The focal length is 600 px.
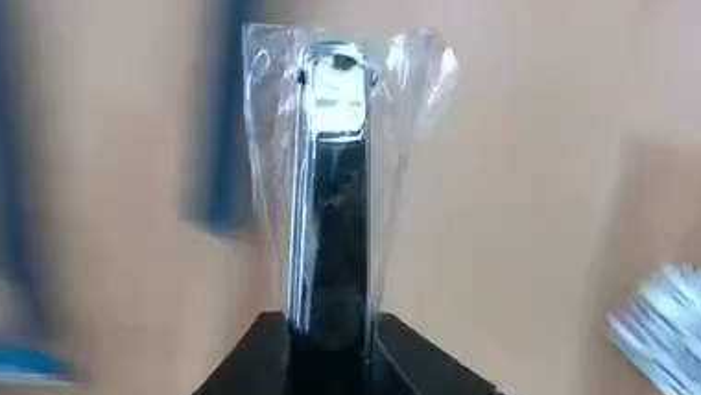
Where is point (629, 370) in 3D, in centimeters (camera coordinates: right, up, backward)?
(7.2, -4.5, -16.3)

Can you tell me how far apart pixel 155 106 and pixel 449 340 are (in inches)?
3.82

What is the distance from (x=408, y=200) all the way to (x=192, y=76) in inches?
2.49

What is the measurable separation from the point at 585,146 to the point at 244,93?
8.7cm

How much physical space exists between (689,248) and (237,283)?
11.6cm

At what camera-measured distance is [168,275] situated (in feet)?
0.49

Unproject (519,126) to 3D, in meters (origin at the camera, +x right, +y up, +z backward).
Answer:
(0.042, 0.017, -0.159)

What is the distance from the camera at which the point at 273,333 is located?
3.61 inches

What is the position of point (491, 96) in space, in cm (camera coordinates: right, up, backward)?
(3.4, 2.5, -15.8)

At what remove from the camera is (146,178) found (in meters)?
0.15

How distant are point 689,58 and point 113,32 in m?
0.14

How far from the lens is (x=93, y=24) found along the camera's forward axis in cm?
14.8

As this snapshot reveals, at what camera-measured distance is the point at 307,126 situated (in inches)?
3.39

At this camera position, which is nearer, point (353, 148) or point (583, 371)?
point (353, 148)

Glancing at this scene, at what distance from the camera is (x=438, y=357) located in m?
0.09

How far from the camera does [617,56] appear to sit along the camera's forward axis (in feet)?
0.53

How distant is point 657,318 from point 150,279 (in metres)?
0.13

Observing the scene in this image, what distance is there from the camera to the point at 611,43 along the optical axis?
16.0 centimetres

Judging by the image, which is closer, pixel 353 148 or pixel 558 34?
pixel 353 148

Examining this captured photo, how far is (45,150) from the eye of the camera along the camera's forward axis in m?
0.15
